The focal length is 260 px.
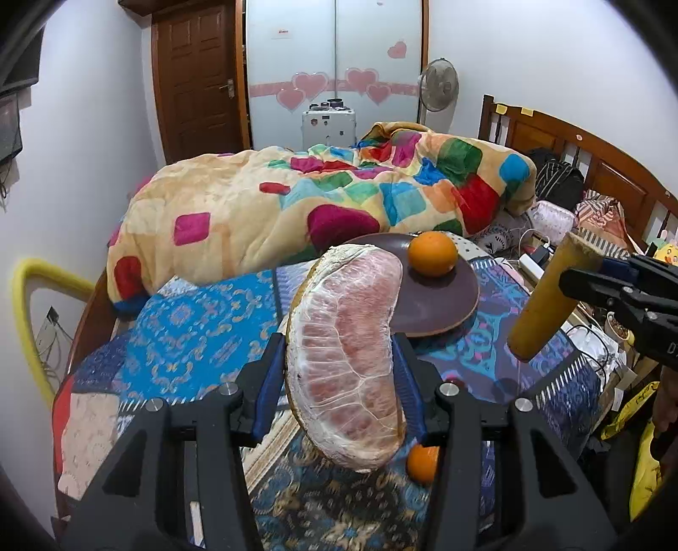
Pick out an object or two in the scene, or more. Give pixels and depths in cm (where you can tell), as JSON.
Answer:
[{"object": "yellow tube", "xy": [26, 322]}, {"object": "colourful quilt", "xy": [318, 204], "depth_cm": 51.1}, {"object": "large peeled pomelo wedge", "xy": [348, 352], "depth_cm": 10.7}, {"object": "wooden headboard", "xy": [593, 170]}]

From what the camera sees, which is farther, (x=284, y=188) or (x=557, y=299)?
(x=284, y=188)

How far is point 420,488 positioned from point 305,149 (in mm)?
1839

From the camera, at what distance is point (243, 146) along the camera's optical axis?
1.750 metres

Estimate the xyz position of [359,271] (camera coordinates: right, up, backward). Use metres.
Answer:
(0.009, 0.001, -0.125)

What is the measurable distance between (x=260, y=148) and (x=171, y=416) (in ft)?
7.006

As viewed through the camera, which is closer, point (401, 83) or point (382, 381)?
point (382, 381)

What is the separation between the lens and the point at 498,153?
1.901 ft

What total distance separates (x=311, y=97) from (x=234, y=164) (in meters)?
1.313

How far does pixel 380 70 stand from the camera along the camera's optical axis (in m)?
1.631

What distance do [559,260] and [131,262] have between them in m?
0.741

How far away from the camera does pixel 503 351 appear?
0.761 ft

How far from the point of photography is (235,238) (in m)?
0.502

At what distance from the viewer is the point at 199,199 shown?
0.569 metres

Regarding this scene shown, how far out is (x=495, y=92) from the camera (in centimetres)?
114.9

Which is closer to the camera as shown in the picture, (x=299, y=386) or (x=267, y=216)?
(x=299, y=386)

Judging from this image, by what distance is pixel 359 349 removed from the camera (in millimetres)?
108

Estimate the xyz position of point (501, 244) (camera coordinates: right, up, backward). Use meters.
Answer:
(0.490, 0.087, -0.677)
